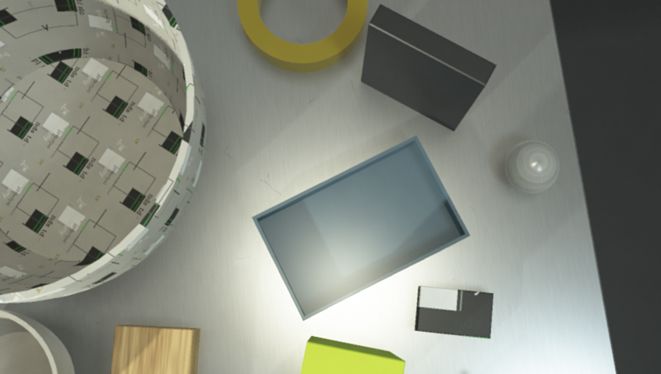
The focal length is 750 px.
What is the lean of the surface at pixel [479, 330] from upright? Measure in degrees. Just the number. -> 90
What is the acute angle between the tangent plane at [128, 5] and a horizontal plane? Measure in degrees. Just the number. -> 81
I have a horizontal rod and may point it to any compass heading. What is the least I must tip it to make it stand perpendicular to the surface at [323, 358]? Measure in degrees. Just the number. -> 90
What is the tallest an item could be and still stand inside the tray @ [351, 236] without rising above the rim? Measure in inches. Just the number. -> 0.8
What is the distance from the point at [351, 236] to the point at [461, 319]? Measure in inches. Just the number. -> 4.3
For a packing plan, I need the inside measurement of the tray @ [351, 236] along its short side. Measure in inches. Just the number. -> 3.4
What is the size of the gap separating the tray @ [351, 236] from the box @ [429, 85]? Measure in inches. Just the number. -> 0.9
